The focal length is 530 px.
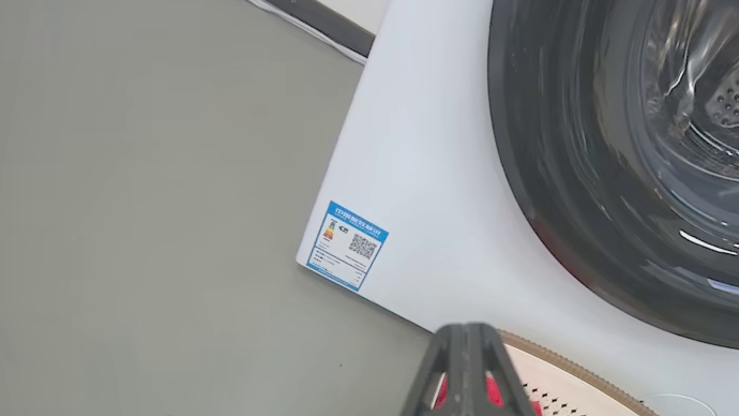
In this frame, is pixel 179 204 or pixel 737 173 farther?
pixel 179 204

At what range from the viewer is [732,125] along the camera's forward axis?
39.6 cm

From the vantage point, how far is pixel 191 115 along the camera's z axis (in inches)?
30.91

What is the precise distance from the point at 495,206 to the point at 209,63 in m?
0.56

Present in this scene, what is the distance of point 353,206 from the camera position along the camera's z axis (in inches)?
22.31

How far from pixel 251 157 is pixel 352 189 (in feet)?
0.85

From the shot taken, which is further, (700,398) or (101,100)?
(101,100)

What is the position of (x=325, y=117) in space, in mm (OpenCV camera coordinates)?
(-67, -144, 884)

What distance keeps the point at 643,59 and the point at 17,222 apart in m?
0.62

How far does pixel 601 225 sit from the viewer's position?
17.12 inches

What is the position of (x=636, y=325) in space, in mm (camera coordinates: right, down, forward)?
(281, 122, 509)

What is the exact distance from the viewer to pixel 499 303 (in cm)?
56.5

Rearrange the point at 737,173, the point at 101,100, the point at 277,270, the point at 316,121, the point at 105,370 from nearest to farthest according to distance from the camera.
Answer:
the point at 737,173, the point at 105,370, the point at 277,270, the point at 101,100, the point at 316,121

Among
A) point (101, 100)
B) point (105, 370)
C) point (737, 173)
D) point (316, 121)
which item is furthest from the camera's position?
point (316, 121)

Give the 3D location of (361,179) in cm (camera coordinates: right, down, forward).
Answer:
(-0.7, -2.8, 54.2)

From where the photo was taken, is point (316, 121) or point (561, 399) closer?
point (561, 399)

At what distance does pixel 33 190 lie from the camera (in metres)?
0.63

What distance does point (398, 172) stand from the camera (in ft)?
1.70

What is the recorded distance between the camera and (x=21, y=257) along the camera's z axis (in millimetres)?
575

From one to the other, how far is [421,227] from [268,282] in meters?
0.20

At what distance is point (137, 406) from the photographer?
50.6 centimetres

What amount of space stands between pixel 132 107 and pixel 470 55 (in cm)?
51.0

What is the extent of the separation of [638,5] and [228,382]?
49.5 cm
